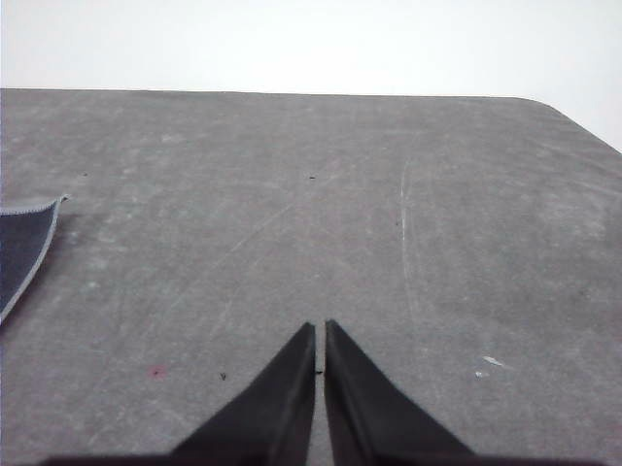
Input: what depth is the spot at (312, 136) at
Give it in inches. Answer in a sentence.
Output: The spot at (312, 136) appears at a camera distance of 21.4 in.
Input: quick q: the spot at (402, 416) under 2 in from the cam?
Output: nope
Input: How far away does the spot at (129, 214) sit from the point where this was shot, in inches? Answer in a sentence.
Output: The scene depth at the spot at (129, 214) is 15.0 in.
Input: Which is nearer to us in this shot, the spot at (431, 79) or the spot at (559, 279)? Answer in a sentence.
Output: Between the spot at (431, 79) and the spot at (559, 279), the one closer to the camera is the spot at (559, 279).
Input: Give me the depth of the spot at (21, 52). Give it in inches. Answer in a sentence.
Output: The spot at (21, 52) sits 25.0 in from the camera.
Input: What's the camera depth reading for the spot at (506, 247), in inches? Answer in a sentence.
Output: The distance between the camera and the spot at (506, 247) comes out to 14.1 in.
